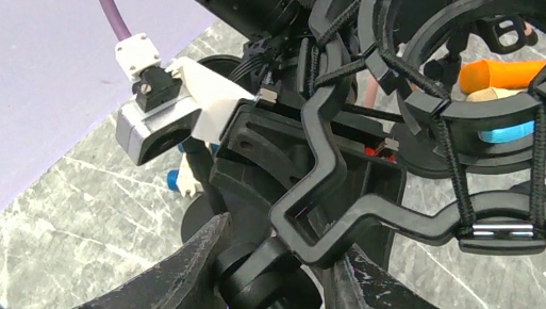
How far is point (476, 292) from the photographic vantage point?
470 millimetres

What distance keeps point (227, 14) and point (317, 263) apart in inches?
8.38

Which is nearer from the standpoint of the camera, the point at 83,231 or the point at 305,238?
the point at 305,238

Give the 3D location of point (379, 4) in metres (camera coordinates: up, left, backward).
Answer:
(0.038, -0.028, -0.118)

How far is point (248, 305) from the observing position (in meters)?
0.110

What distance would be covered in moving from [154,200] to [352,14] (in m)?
0.517

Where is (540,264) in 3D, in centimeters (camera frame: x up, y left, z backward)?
(-12.1, -29.3, -48.0)

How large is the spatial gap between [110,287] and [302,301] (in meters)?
0.475

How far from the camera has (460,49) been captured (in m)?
0.479

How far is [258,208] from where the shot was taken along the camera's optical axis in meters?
0.281

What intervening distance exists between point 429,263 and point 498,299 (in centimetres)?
7.9

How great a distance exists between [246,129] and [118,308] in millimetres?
165

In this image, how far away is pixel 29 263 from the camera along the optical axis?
568 mm

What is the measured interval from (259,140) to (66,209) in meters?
0.468

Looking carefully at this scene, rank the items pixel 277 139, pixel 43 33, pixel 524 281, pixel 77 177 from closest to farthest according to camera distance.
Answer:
pixel 277 139
pixel 524 281
pixel 43 33
pixel 77 177

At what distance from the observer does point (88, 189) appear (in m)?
0.633

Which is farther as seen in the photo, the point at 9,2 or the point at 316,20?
the point at 9,2

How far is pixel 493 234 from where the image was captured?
97mm

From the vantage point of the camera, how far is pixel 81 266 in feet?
1.821

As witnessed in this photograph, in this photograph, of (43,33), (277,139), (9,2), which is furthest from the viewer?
(43,33)

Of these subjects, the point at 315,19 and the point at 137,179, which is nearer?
the point at 315,19

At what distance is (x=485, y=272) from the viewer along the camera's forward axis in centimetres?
48.3

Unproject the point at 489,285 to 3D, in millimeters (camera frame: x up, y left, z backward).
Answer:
(-140, -232, -473)
